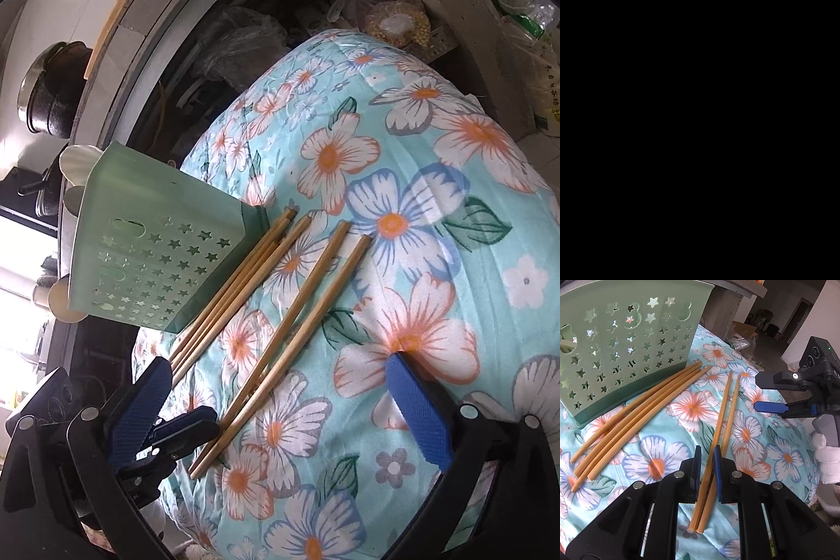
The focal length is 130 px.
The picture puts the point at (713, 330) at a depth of 57.7 centimetres.
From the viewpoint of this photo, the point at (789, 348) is 186.8 centimetres away.
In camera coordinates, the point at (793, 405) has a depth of 17.5 centimetres.
